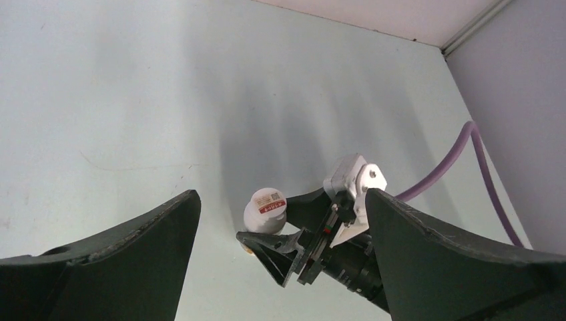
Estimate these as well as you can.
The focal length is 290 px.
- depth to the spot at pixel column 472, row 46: 0.843 meters
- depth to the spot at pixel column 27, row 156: 0.343 meters
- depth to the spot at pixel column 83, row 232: 0.334 meters
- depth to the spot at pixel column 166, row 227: 0.108 meters
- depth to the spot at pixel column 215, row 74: 0.502 meters
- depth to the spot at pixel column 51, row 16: 0.426 meters
